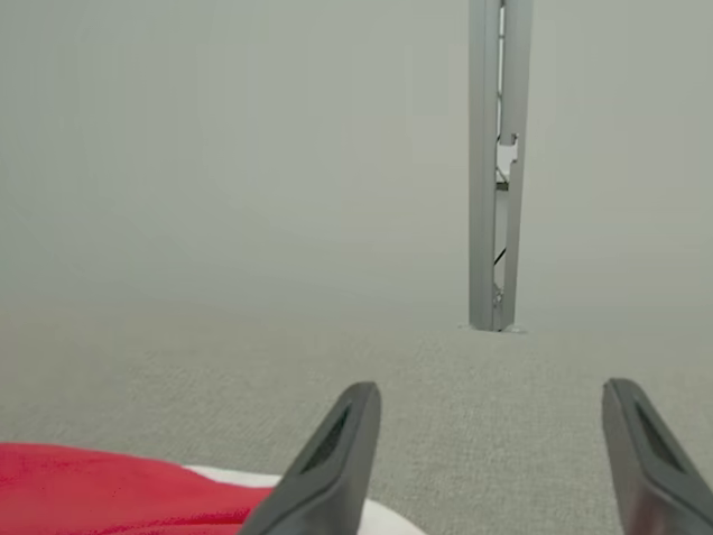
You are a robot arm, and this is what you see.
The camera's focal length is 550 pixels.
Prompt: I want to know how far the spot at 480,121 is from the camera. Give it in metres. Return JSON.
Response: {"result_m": 0.705}

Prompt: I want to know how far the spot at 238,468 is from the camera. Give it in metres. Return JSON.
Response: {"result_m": 0.308}

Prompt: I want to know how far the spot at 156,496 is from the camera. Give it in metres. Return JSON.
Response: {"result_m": 0.262}

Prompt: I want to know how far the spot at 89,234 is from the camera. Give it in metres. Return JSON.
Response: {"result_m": 0.928}

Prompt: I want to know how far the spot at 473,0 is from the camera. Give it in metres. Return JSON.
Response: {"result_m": 0.672}

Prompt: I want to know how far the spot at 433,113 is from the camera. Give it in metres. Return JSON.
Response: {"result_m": 0.720}

